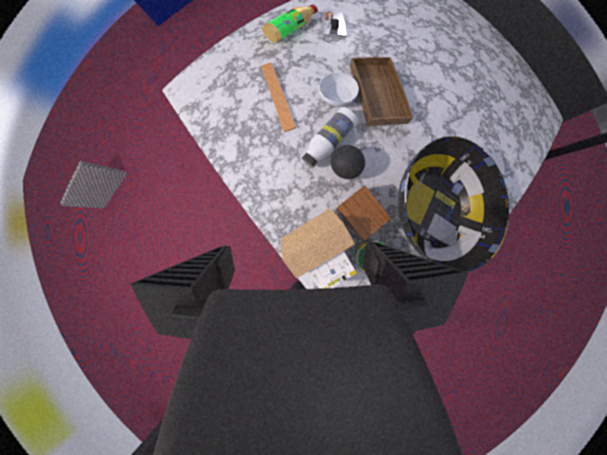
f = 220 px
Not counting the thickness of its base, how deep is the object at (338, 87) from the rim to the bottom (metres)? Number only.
0.032
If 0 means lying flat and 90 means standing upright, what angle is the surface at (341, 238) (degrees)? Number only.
21
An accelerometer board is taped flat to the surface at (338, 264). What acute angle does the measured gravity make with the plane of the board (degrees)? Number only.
90
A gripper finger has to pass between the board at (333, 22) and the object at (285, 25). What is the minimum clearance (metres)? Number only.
0.012
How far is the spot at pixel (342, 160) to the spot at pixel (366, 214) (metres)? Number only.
0.103
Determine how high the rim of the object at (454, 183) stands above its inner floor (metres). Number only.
0.111
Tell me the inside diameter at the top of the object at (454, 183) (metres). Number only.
0.232
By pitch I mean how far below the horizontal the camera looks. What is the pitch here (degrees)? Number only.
85
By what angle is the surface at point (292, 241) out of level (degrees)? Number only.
69
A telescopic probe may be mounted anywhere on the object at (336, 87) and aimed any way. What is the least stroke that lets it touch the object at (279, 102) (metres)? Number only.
0.075
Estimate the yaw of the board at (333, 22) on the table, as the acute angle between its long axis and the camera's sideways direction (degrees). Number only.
90
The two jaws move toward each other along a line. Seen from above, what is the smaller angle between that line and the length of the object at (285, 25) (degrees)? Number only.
41
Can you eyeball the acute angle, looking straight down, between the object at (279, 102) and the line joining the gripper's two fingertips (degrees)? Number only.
74
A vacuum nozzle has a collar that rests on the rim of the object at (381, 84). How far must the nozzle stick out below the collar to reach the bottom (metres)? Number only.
0.030
